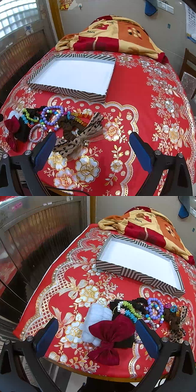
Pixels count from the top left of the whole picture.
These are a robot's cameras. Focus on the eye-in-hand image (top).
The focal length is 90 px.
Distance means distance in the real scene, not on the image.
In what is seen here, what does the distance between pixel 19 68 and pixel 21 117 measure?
0.471m

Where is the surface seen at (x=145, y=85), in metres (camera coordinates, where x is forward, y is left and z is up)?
(0.315, -0.180, 0.049)

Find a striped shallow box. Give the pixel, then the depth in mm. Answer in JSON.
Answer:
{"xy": [66, 89], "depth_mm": 258}

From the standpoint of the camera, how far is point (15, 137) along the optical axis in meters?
0.176

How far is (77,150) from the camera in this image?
18.6 centimetres

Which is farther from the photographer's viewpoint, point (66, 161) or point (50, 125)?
point (50, 125)

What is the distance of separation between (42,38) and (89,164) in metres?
0.903

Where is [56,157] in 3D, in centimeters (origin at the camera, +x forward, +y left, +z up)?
(17.2, 9.7, -13.9)

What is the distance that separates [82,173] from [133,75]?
1.221 ft

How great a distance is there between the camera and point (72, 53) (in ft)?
1.653

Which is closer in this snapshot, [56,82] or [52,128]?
[52,128]

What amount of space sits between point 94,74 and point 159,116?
0.892 ft

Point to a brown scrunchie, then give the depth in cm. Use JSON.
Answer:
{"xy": [69, 128], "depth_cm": 19.8}

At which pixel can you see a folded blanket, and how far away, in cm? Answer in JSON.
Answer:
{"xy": [111, 35], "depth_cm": 49.4}

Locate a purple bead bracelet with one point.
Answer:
(52, 114)

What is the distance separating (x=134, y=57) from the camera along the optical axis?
1.518ft

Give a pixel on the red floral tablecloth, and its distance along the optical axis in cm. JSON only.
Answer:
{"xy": [143, 96], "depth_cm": 28.3}

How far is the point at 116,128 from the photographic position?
0.220 m

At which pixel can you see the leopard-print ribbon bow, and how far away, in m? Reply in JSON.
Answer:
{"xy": [81, 138], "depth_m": 0.190}

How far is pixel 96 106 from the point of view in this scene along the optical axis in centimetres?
26.1

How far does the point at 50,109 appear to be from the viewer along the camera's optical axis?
25.5 centimetres

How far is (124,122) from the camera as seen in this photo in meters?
0.230

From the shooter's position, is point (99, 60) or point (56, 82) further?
point (99, 60)
